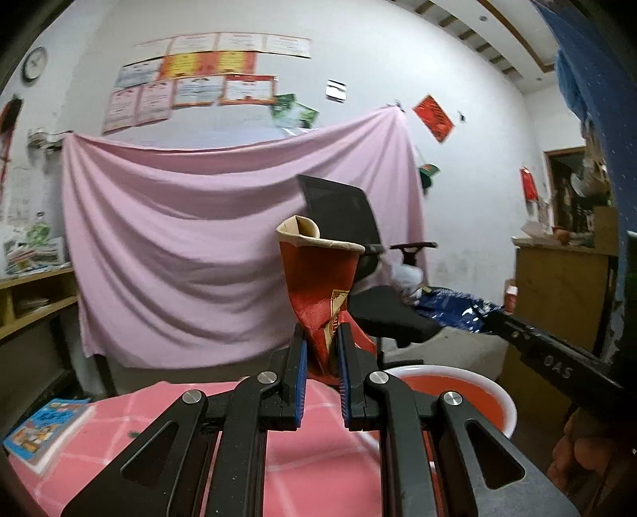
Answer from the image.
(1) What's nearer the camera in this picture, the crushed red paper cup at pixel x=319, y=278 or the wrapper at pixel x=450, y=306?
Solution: the crushed red paper cup
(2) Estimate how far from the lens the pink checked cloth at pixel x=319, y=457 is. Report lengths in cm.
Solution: about 22.0 centimeters
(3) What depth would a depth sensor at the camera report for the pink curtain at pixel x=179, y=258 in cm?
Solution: about 88.8 centimeters
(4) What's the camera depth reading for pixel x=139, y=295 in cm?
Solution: about 82.6 centimeters
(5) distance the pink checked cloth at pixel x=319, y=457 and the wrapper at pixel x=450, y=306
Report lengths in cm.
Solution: about 21.9 centimeters
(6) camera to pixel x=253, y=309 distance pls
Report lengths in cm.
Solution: about 104.5 centimeters
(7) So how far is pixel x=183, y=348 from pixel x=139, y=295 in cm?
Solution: about 30.0 centimeters
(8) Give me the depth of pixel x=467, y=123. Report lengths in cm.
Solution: about 154.0 centimeters
